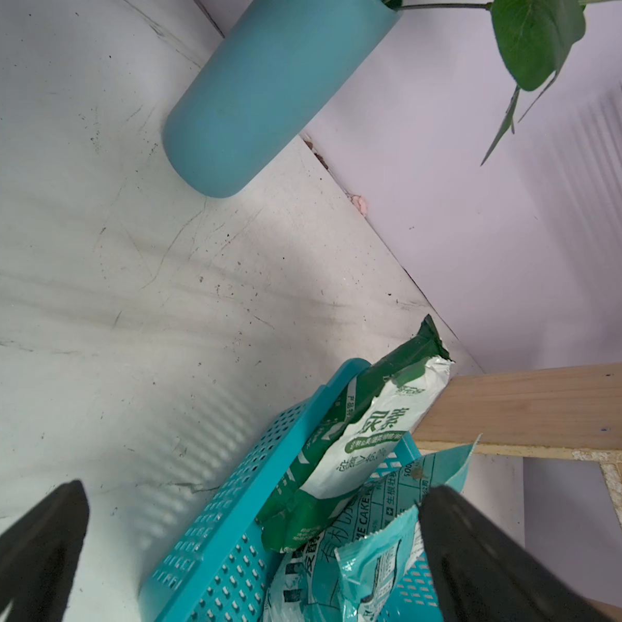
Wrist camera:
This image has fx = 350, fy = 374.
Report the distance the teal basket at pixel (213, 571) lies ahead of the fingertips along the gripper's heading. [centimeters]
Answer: around 4.4 centimeters
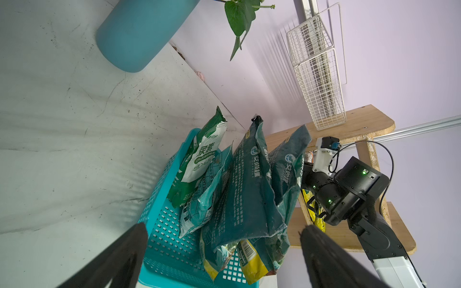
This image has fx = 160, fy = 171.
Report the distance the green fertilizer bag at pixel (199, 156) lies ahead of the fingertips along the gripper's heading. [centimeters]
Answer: around 18.7 centimeters
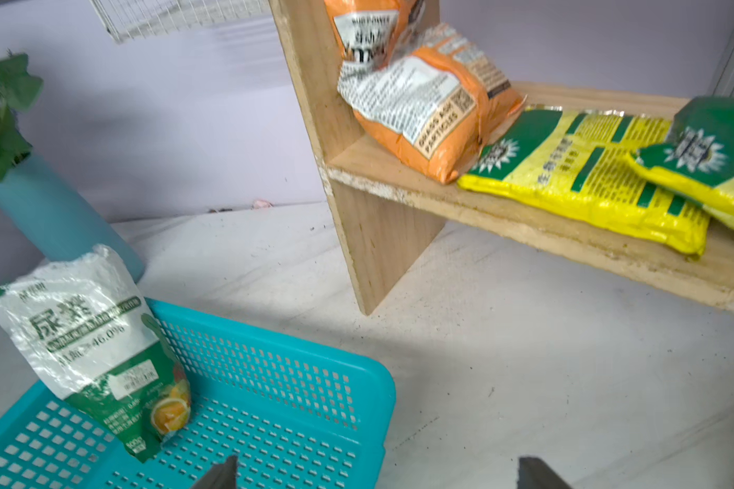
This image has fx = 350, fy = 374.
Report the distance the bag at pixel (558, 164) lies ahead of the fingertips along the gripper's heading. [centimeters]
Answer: around 16.8 centimeters
